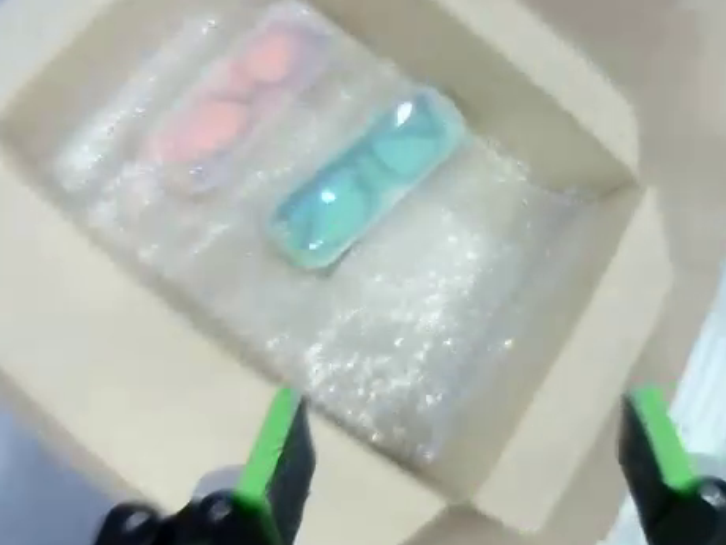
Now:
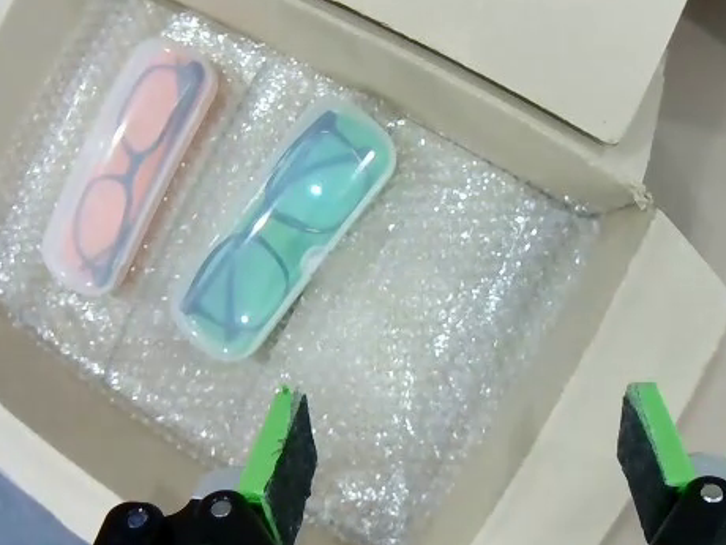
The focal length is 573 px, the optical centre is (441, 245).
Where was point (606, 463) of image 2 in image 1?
[612, 357]
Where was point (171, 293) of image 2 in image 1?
[260, 203]
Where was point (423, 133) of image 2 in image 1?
[475, 131]
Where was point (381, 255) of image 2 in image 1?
[438, 208]
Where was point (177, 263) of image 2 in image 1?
[271, 180]
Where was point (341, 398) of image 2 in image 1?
[391, 315]
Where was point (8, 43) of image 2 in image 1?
out of view
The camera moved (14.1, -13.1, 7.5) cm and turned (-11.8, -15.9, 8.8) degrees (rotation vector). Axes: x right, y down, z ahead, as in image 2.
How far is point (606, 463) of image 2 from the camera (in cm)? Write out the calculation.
Same point in image 1: (612, 357)
Lens distortion: too large to triangulate
Depth ≈ 26.0 cm
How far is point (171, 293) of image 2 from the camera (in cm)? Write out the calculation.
Same point in image 1: (260, 203)
Lens distortion: too large to triangulate
Depth ≈ 33.0 cm
